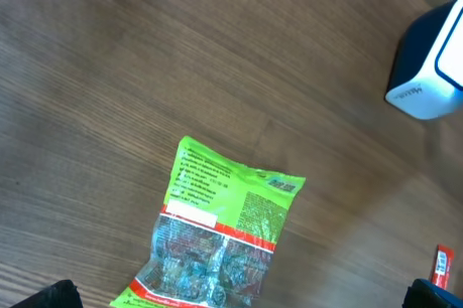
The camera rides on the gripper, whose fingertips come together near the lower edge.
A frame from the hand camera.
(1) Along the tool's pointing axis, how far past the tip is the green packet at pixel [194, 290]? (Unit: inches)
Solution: 5.8 in
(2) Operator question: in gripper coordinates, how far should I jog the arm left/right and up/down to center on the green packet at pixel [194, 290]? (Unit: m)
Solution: left by 0.044 m, then down by 0.141 m
